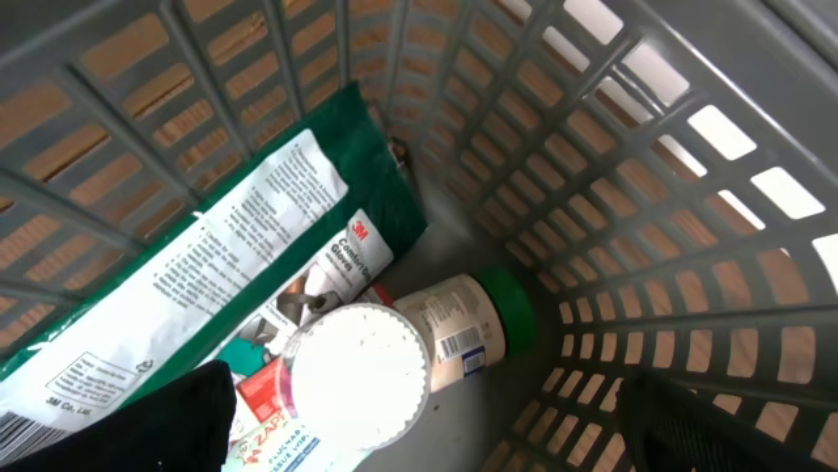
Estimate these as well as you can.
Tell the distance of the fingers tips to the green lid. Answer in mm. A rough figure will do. 204 mm
